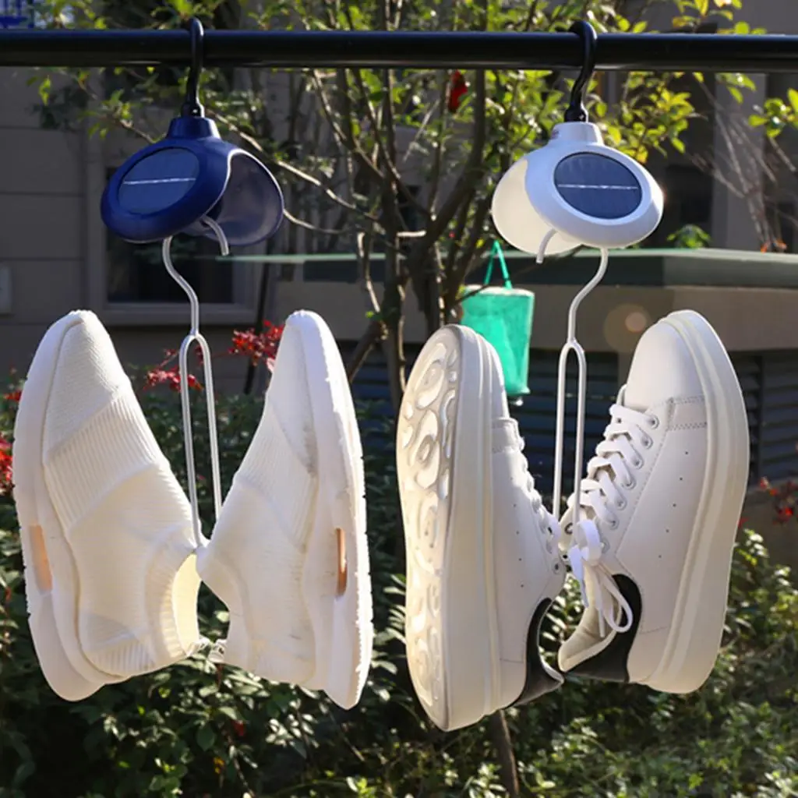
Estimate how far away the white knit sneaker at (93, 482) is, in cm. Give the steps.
Opposite edges: (76, 310), (120, 683)
Real size across the view ≈ 34.3 cm
Size in pixels = √((120 - 76)² + (683 - 310)²) = 376 px
Focal length ≈ 1260 px
Distance from the camera = focal length · real size / size in pixels = 1260 · 34.3 / 376 = 114.9 cm
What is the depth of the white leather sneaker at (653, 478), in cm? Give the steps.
Opposite edges: (687, 309), (624, 682)
Real size across the view ≈ 35.5 cm
Size in pixels = √((687 - 624)² + (682 - 309)²) = 378 px
Distance from the camera = focal length · real size / size in pixels = 1260 · 35.5 / 378 = 118.3 cm
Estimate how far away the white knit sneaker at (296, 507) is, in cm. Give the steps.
Opposite edges: (306, 310), (331, 700)
Real size across the view ≈ 33.7 cm
Size in pixels = √((331 - 306)² + (700 - 310)²) = 391 px
Distance from the camera = focal length · real size / size in pixels = 1260 · 33.7 / 391 = 108.6 cm
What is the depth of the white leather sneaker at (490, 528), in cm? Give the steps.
Opposite edges: (457, 325), (478, 722)
Real size across the view ≈ 35.9 cm
Size in pixels = √((478 - 457)² + (722 - 325)²) = 398 px
Distance from the camera = focal length · real size / size in pixels = 1260 · 35.9 / 398 = 113.7 cm
